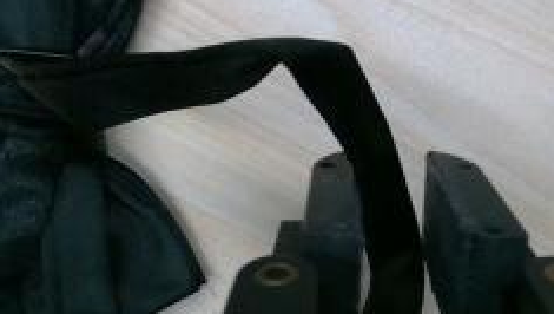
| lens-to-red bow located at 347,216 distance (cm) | Not in view |
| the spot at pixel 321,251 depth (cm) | 7.5 |
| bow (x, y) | 50,173 |
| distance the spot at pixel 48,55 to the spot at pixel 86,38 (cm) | 1.0 |
